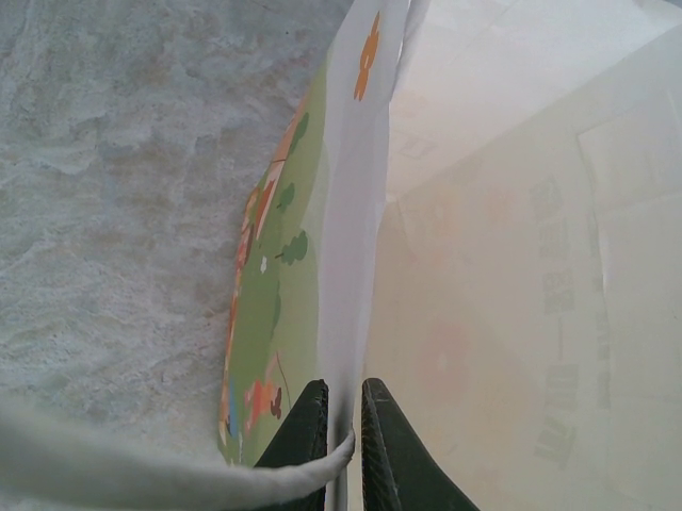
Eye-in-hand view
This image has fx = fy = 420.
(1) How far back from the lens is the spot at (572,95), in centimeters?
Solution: 18.2 centimeters
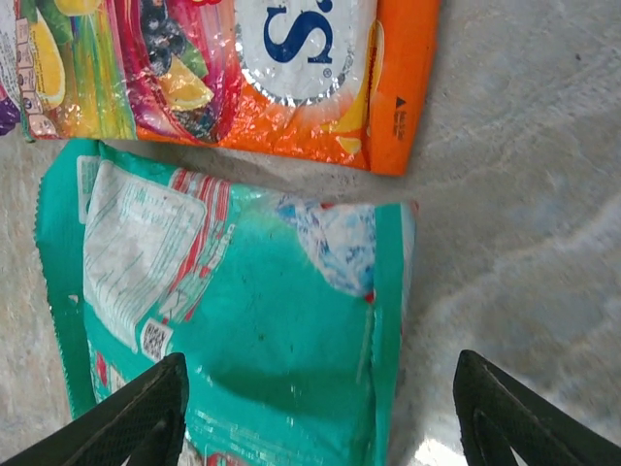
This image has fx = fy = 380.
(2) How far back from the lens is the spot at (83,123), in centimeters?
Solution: 14.0 centimeters
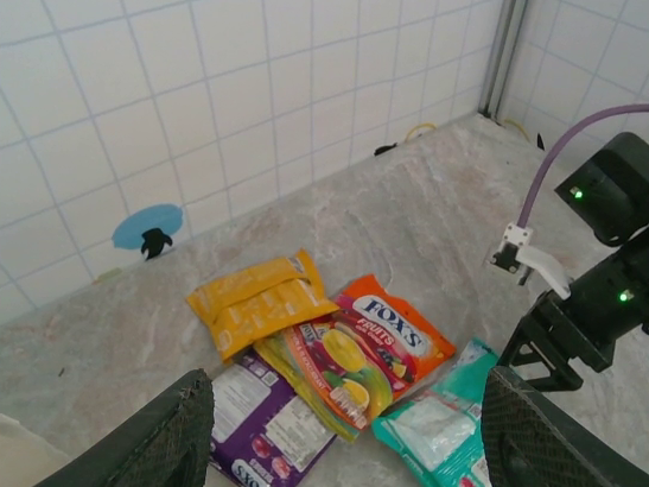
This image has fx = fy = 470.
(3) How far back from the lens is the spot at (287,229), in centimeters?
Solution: 62.6 centimeters
